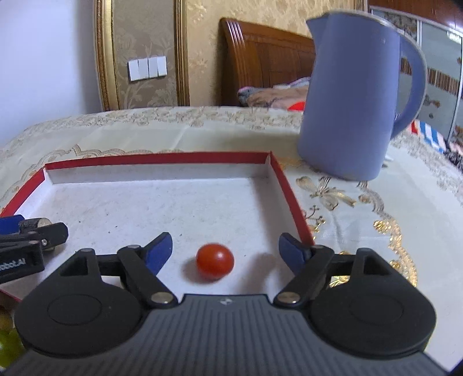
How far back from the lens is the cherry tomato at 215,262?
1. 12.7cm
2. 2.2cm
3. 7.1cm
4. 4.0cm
1. 12.7cm
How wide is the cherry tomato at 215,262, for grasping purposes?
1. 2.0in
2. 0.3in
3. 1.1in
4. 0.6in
3. 1.1in
